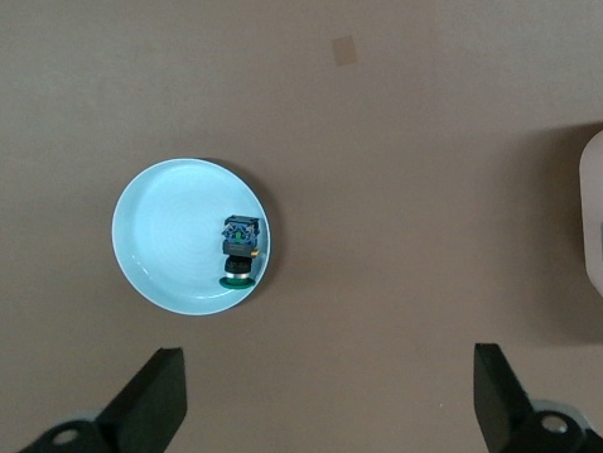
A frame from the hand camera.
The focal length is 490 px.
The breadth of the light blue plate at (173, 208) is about eighteen centimetres.
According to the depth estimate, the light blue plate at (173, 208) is fifty-seven centimetres from the camera.
